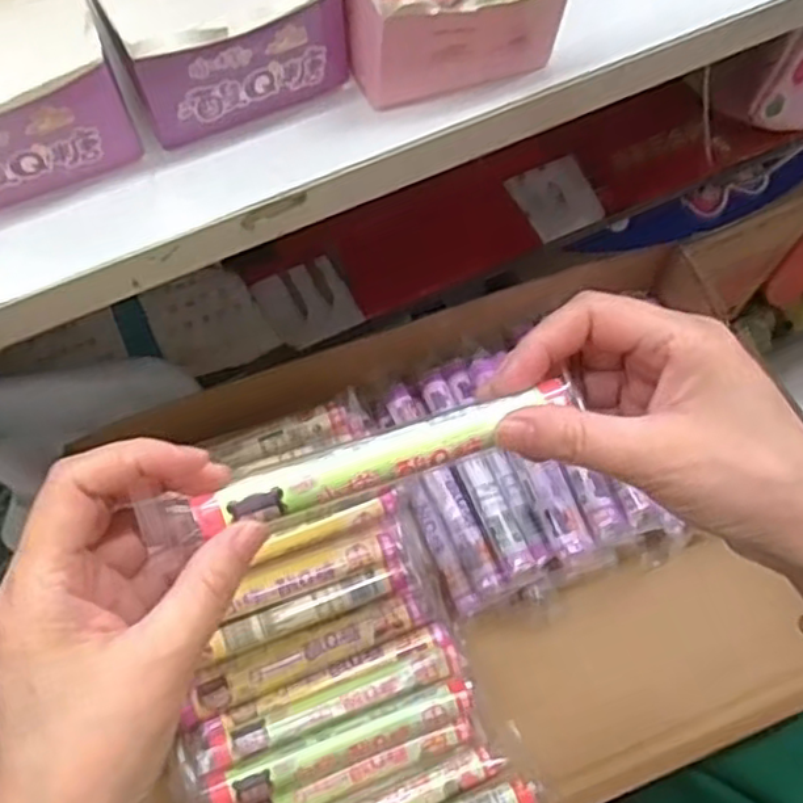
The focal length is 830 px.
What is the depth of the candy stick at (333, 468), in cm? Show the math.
Opposite edges: (142, 534), (584, 401)
Physical size ≈ 16.7 cm
Apparent size = √((584 - 142)² + (534 - 401)²) = 462 px
Distance from the camera = focal length × physical size / apparent size = 830 × 16.7 / 462 = 30.0 cm
